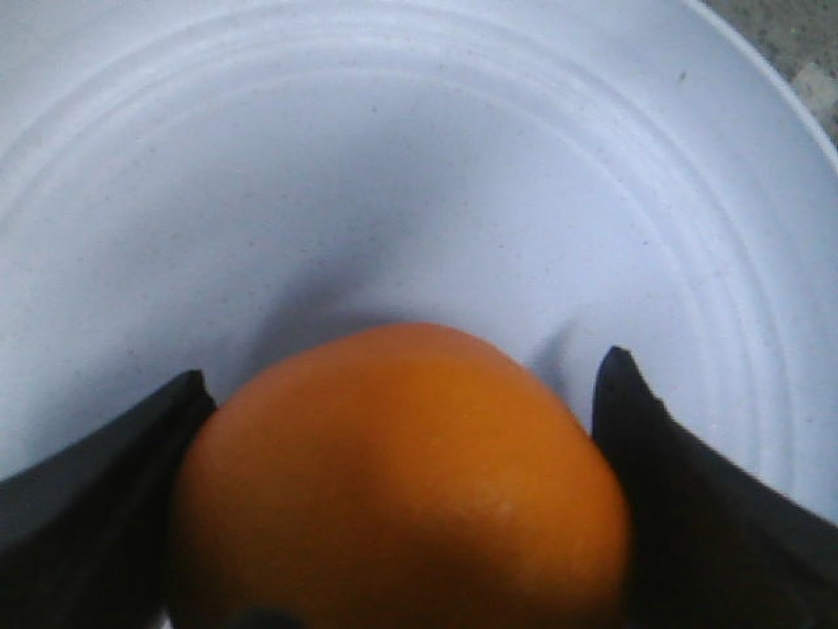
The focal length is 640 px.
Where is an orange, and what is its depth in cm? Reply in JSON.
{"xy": [397, 478], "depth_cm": 8.0}
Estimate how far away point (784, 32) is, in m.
0.19
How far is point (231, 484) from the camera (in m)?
0.09
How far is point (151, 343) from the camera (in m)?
0.14
